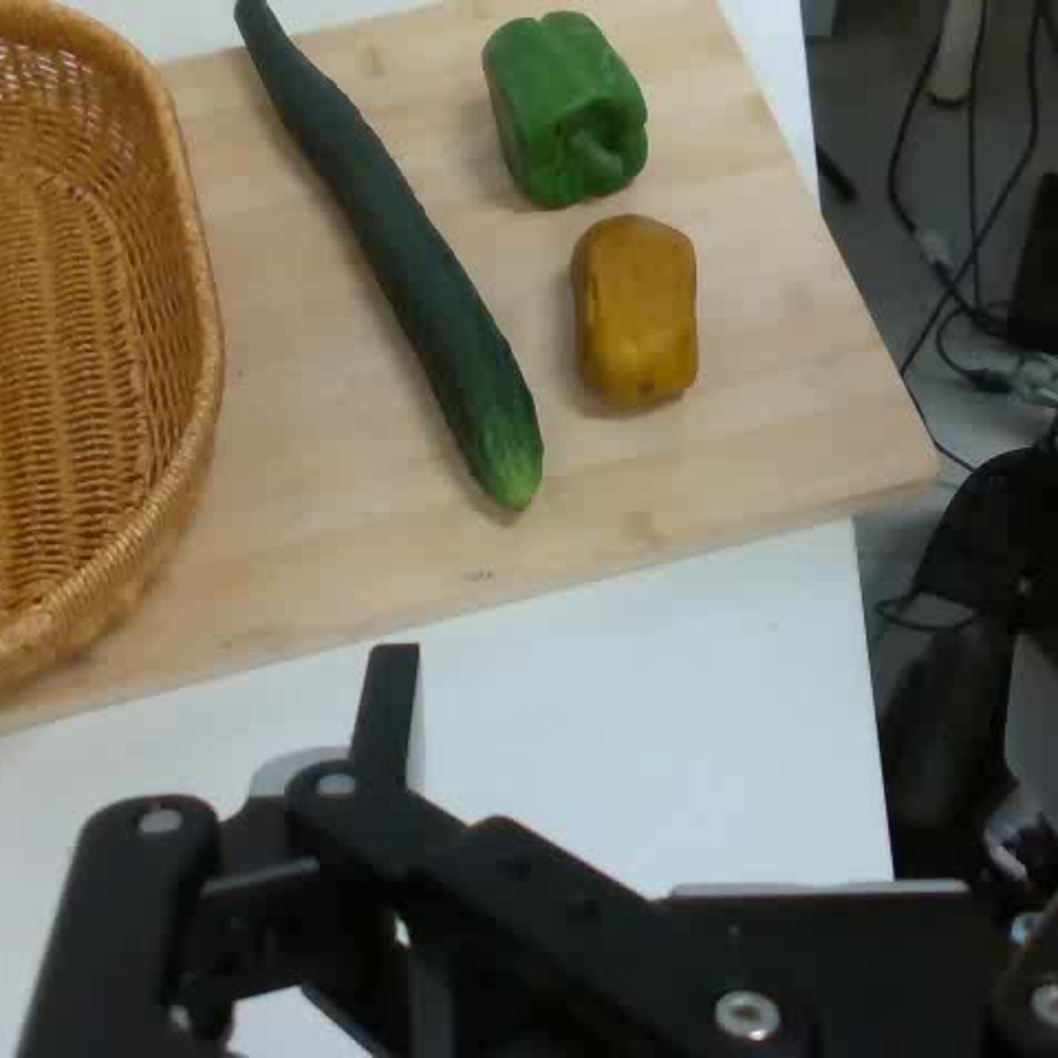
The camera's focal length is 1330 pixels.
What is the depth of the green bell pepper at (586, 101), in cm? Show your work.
Physical size ≈ 6.8 cm
Edges: (498, 123), (637, 89)
Size in the image = sqrt((637 - 498)^2 + (123 - 89)^2) = 143 px
Depth = focal length * physical size / size in the image = 1330 * 6.8 / 143 = 63.2 cm
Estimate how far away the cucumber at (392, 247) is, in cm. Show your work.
Physical size ≈ 3.4 cm
Edges: (369, 260), (433, 226)
Size in the image = sqrt((433 - 369)^2 + (260 - 226)^2) = 72 px
Depth = focal length * physical size / size in the image = 1330 * 3.4 / 72 = 62.8 cm
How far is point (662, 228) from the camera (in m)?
0.596
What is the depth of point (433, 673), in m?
0.545
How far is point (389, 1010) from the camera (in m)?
0.135
